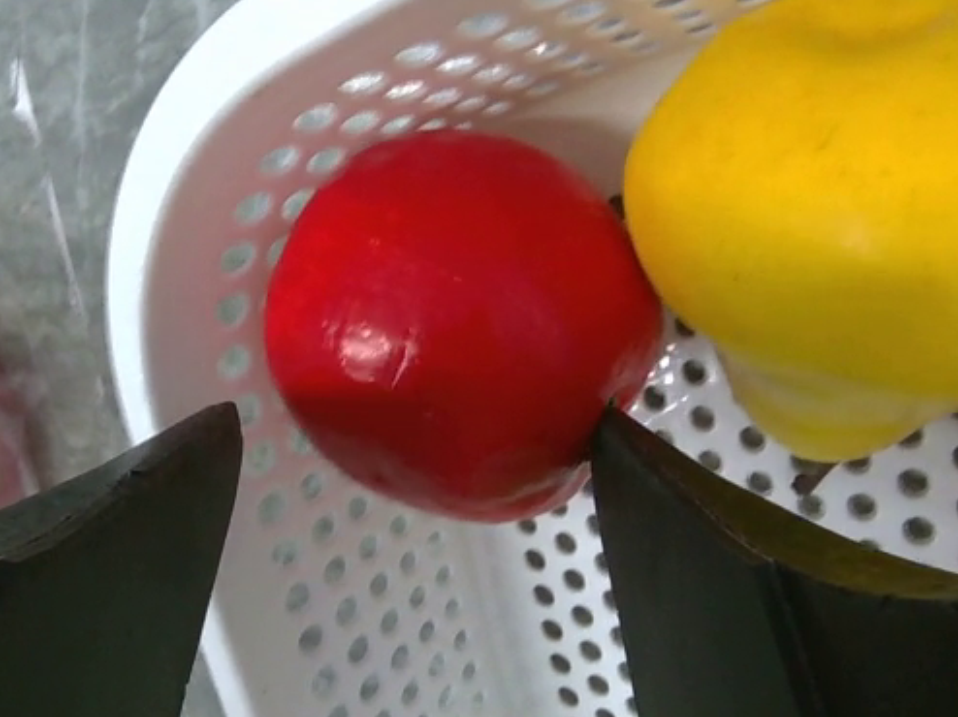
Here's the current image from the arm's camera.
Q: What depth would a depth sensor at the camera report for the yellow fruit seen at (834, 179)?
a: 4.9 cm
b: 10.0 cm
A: b
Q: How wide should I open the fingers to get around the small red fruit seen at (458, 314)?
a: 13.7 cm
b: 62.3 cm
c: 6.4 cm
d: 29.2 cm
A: c
